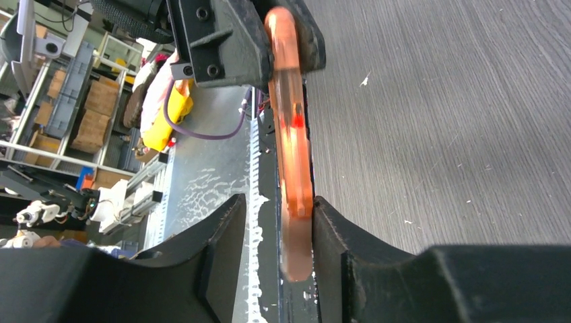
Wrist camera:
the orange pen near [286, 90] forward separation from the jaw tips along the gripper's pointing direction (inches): 0.5
